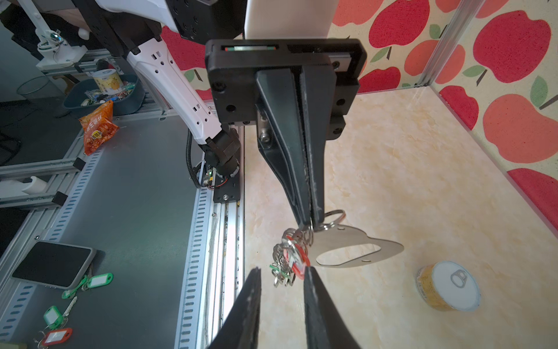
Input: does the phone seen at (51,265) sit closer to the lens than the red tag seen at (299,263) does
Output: no
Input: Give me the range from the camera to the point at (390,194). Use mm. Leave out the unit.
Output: 513
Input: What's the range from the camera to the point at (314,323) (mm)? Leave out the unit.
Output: 69
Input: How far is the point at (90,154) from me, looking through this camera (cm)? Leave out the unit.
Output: 63.6
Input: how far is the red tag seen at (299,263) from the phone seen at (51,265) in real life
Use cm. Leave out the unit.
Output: 63.7
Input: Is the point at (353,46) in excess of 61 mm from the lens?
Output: yes
